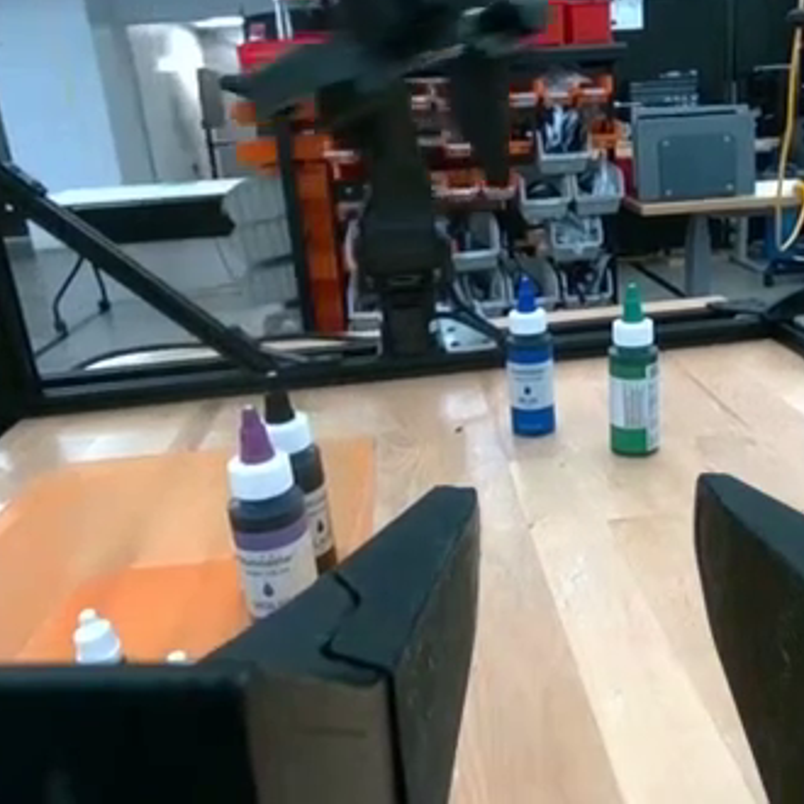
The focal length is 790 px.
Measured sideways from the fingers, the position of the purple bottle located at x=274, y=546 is 12 cm to the left.
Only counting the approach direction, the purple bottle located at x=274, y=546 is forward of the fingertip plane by 22 cm.
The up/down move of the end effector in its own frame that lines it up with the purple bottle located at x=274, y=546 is 15 cm down.
